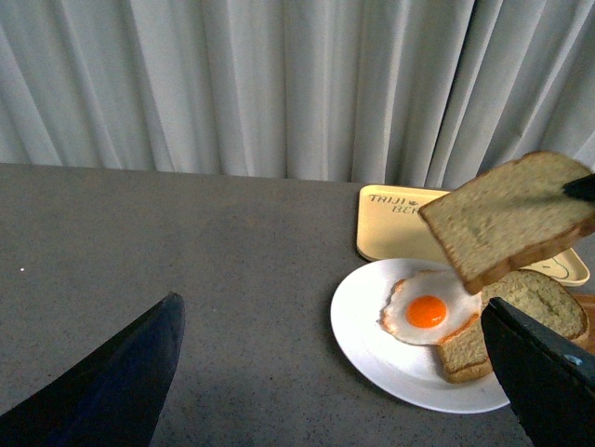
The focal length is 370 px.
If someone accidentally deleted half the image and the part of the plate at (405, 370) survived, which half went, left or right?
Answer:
left
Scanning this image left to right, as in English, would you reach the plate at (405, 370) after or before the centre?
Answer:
after
